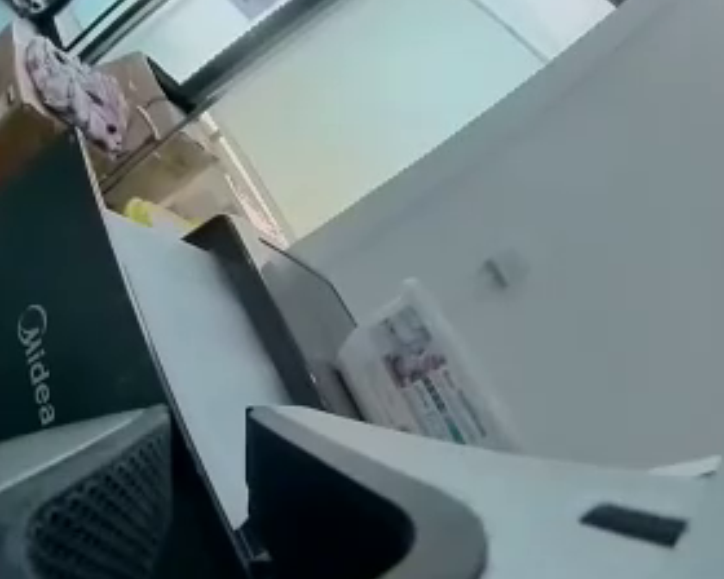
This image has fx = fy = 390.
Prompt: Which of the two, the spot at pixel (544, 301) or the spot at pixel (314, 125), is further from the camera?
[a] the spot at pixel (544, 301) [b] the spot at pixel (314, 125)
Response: [b] the spot at pixel (314, 125)

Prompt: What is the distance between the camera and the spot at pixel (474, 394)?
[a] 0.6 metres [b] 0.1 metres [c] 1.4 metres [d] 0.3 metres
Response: [d] 0.3 metres

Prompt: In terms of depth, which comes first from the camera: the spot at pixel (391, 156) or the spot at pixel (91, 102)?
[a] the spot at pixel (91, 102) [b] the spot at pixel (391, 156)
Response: [a] the spot at pixel (91, 102)

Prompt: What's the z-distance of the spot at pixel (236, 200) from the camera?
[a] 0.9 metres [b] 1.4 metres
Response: [b] 1.4 metres

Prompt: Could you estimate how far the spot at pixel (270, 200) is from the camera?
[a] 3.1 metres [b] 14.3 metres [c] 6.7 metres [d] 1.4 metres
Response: [d] 1.4 metres

